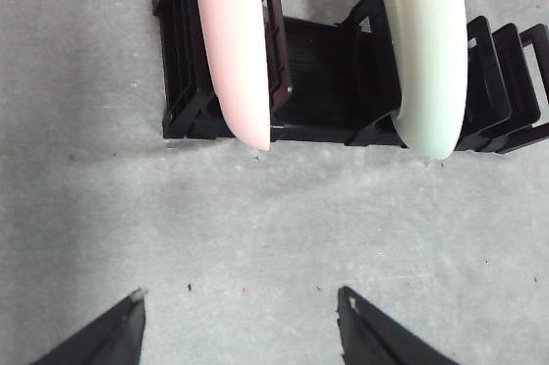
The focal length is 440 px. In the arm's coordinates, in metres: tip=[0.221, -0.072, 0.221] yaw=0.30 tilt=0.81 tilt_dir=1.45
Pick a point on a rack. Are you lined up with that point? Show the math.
Rack: pixel (323, 68)
Spot straight below the gripper: (124, 341)
Offset right in the image ≈ 0.161 m
Offset up in the image ≈ 0.249 m
Image right, in the arm's axes = (cos(yaw), sin(yaw)) = (cos(0.30), sin(0.30)) = (0.955, 0.296)
Image up, in the arm's axes = (-sin(yaw), cos(yaw)) = (-0.296, 0.955)
Move = offset right × image right + offset up × image up = 0.161 × (0.955, 0.296) + 0.249 × (-0.296, 0.955) = (0.080, 0.285) m
Target = tip + move = (0.221, -0.072) + (0.080, 0.285) = (0.301, 0.213) m
Length of the move = √(0.080² + 0.285²) = 0.296 m
Lined up (within 0.02 m)? 0.296 ≥ 0.02, so no
